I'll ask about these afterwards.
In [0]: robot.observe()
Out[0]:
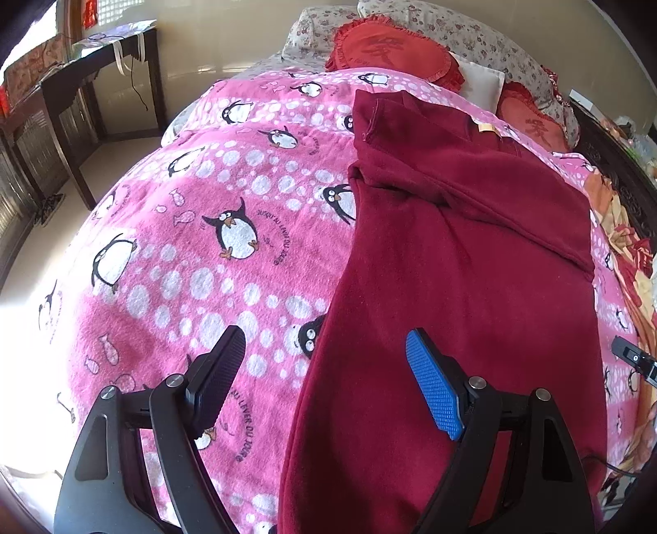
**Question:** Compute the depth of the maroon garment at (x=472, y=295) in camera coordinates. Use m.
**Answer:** 0.188

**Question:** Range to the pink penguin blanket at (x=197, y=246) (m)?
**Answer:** 0.180

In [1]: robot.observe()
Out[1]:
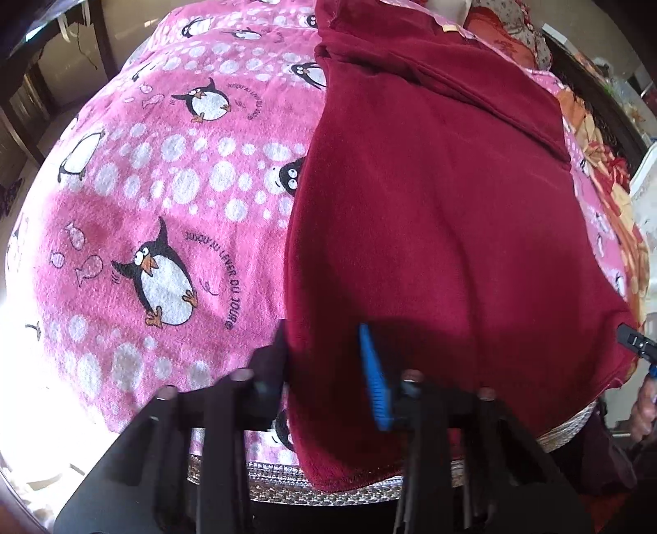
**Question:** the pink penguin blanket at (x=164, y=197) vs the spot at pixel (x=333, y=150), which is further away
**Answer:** spot at pixel (x=333, y=150)

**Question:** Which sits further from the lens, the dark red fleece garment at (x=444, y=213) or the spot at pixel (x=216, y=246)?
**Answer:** dark red fleece garment at (x=444, y=213)

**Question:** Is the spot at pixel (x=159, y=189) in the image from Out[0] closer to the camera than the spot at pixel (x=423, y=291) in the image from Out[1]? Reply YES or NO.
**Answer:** NO.

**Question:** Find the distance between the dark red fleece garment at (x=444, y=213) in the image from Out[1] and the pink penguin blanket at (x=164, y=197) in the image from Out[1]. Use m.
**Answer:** 0.178

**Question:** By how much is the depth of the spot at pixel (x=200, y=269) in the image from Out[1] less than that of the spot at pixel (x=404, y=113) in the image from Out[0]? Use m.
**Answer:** 0.126

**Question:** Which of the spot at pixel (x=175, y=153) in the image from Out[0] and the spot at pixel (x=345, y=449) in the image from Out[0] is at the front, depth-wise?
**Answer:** spot at pixel (x=345, y=449) in the image from Out[0]

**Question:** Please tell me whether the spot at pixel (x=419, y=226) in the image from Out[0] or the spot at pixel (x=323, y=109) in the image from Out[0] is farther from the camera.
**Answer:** spot at pixel (x=323, y=109) in the image from Out[0]

